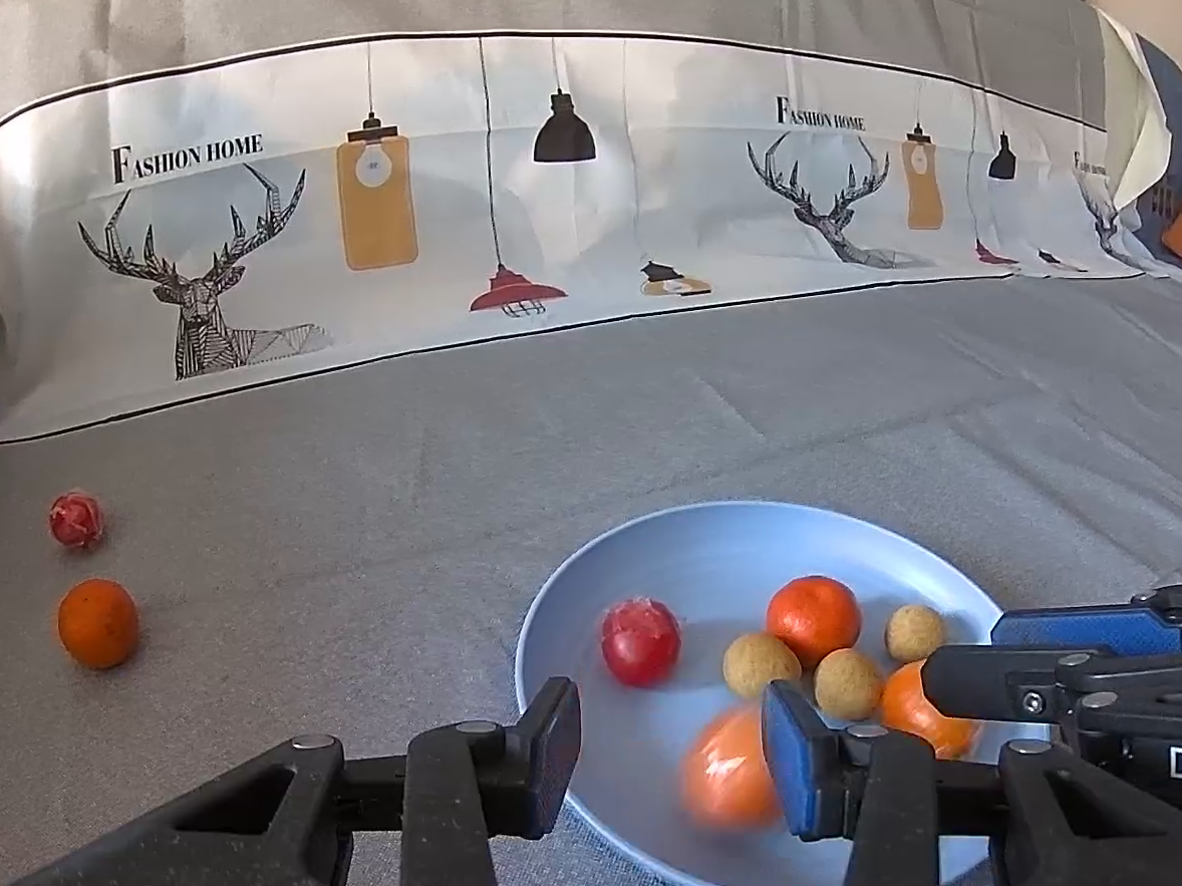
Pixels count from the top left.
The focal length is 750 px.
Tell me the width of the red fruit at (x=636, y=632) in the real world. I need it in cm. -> around 2.9 cm
